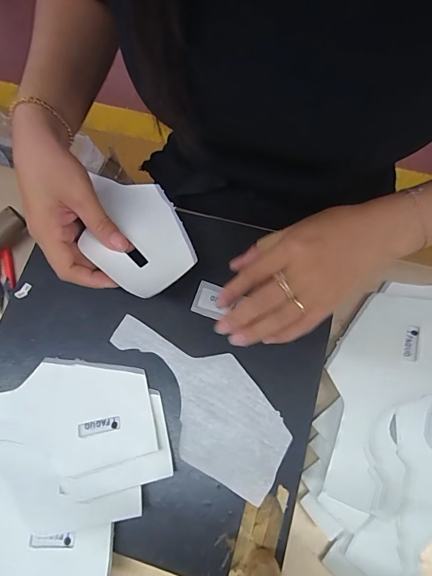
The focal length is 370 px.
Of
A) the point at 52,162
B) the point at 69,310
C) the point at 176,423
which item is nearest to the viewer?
the point at 52,162

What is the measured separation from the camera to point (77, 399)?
12.73 inches

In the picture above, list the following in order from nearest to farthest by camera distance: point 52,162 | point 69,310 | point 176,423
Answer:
point 52,162, point 176,423, point 69,310

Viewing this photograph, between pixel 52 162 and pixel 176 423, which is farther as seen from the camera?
pixel 176 423

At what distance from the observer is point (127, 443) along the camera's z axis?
1.015ft

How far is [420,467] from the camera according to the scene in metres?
0.294

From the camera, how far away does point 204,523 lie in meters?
0.300

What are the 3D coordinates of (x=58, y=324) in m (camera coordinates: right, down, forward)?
(-0.150, 0.035, 0.349)

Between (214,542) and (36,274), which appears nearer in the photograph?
(214,542)

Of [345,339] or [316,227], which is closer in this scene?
[316,227]

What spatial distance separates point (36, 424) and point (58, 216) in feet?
0.581

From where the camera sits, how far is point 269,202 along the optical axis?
40.5 cm

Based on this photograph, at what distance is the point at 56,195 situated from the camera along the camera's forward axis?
0.287 meters

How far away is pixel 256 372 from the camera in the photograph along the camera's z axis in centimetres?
32.6

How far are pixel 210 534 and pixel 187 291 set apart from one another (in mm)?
207

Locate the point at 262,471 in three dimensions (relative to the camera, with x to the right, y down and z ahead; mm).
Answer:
(38, 152, 305)

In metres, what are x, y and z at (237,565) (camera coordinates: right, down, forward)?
(0.017, 0.219, 0.290)

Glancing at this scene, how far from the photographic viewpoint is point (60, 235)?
293mm

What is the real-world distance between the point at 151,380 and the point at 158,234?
0.133 metres

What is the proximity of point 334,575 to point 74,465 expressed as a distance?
0.762ft

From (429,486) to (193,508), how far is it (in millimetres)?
189

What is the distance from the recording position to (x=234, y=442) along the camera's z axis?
0.310 m

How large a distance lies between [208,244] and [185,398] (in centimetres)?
15.1
